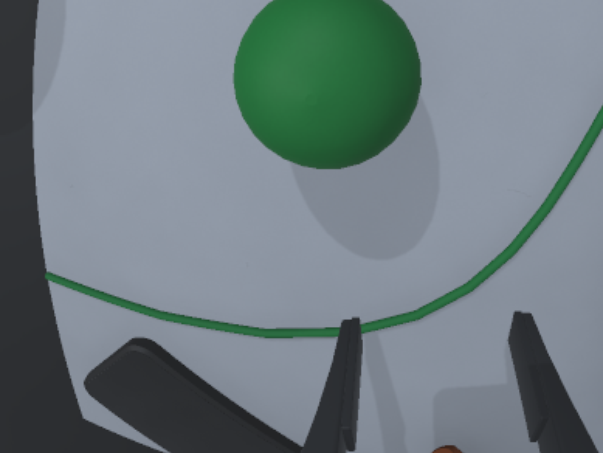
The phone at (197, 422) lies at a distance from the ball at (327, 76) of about 17.5 cm.
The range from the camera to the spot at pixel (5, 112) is 13.7 cm.
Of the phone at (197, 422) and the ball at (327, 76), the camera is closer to the ball.
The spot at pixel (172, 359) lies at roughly 17.8 cm from the camera.
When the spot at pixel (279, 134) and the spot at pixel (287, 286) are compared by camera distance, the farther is the spot at pixel (287, 286).
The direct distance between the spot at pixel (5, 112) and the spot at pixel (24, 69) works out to 2.1 cm.
